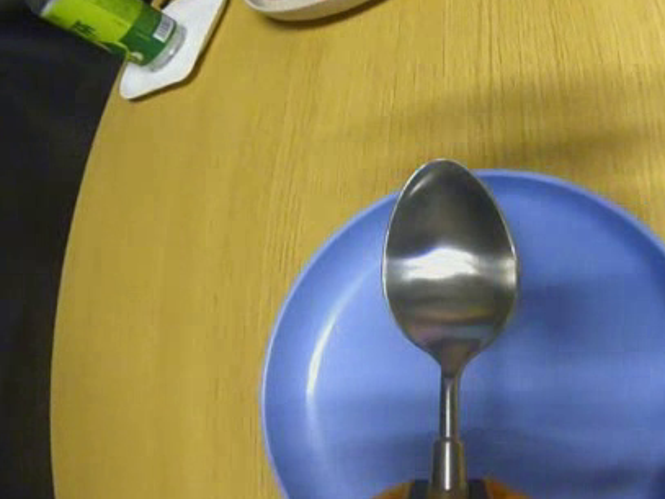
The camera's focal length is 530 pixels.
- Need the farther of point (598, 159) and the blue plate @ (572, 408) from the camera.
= point (598, 159)
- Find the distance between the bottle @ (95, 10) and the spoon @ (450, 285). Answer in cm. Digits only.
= 46.1
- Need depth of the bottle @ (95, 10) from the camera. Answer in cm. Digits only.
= 41.9
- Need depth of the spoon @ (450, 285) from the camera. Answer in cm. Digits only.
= 15.3
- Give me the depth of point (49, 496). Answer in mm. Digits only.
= 671
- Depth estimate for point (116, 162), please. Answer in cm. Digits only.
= 48.8
